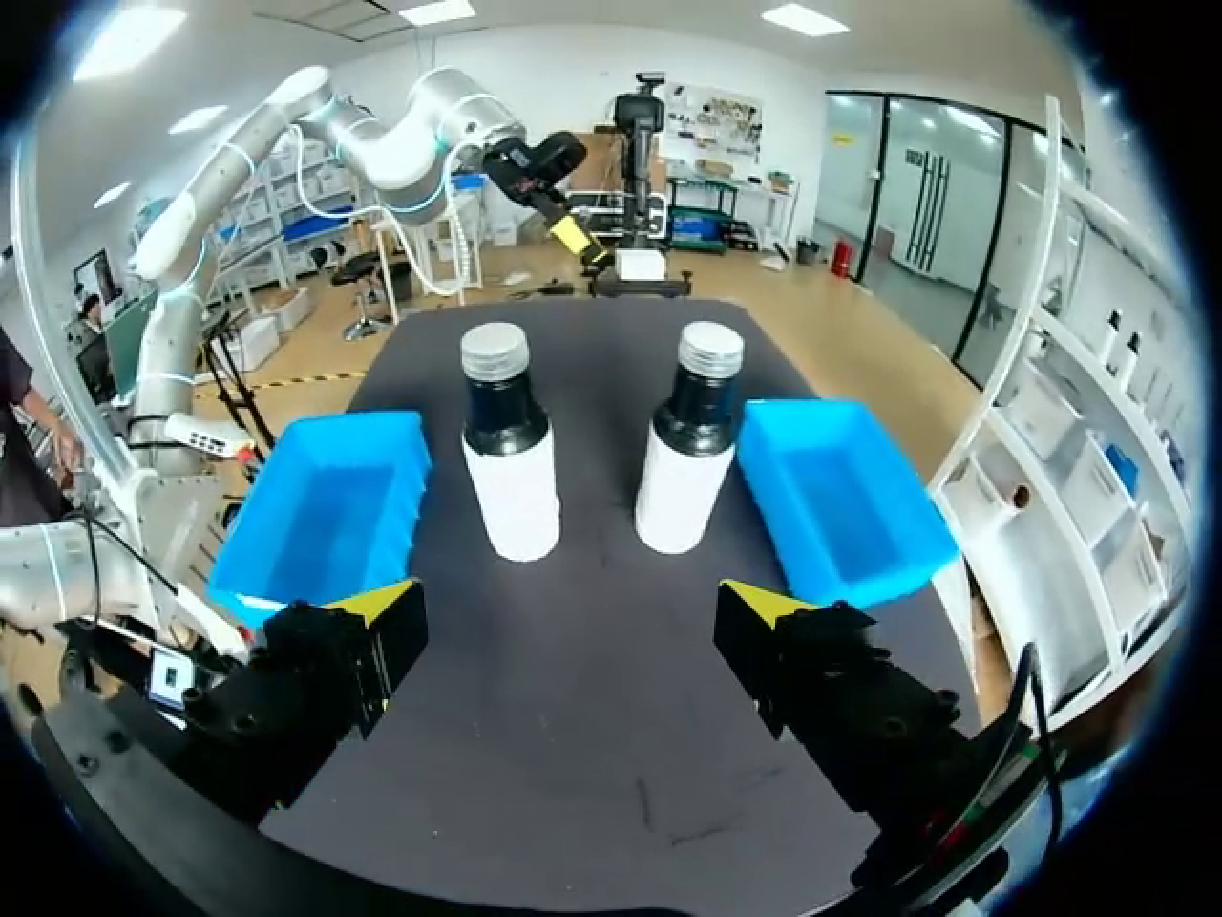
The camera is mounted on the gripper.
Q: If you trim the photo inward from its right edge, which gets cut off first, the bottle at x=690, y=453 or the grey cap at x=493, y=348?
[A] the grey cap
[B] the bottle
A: B
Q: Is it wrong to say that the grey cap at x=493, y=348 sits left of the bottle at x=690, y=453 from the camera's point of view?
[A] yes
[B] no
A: B
